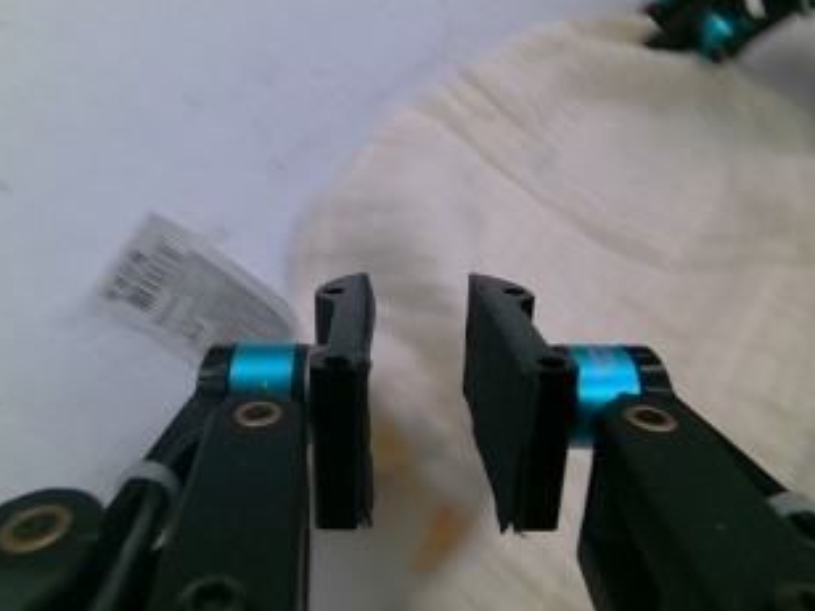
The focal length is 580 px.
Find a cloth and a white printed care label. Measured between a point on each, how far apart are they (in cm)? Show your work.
Cloth: at (601, 173), depth ~ 21.4 cm
White printed care label: at (181, 292), depth ~ 16.0 cm
Offset in the image plane ~ 14.7 cm
Depth offset = 21.4 - 16.0 = 5.4 cm
Distance = sqrt(offset in the image plane**2 + depth offset**2) = sqrt(14.7**2 + 5.4**2) = 15.7 cm
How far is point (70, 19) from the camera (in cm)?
20.2
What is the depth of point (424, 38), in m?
0.238
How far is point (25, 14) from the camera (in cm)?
19.9
